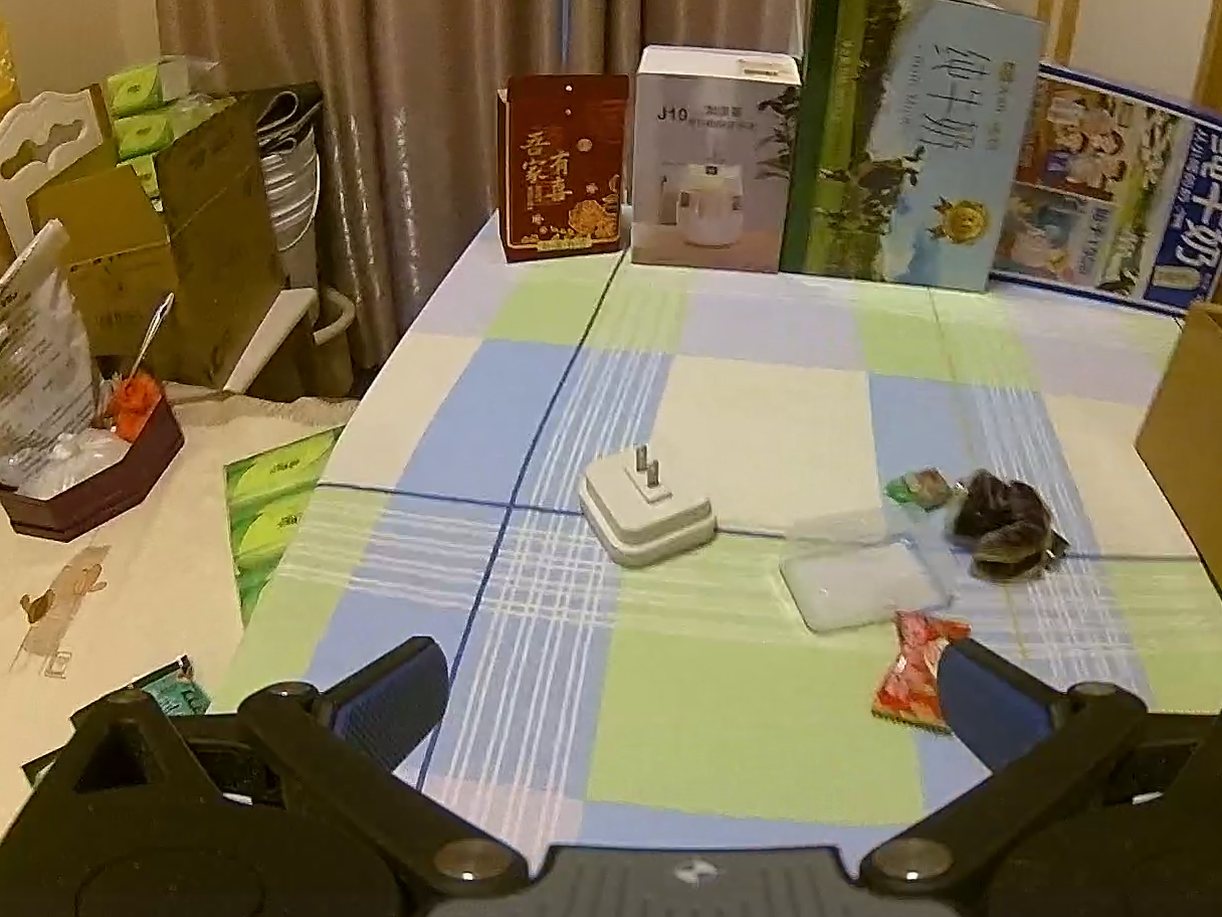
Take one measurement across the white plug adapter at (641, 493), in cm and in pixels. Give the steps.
Physical size ≈ 6.7 cm
Opposite edges: (624, 449), (667, 559)
Size in the image = sqrt((667 - 624)^2 + (559 - 449)^2) = 118 px
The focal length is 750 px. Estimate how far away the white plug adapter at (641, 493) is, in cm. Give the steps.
Depth = focal length * physical size / size in the image = 750 * 6.7 / 118 = 42.6 cm
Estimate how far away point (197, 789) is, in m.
0.061
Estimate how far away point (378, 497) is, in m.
0.431
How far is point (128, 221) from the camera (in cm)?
80.8
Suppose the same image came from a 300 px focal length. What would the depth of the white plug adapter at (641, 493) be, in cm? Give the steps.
Depth = focal length * physical size / size in the image = 300 * 6.7 / 118 = 17.0 cm
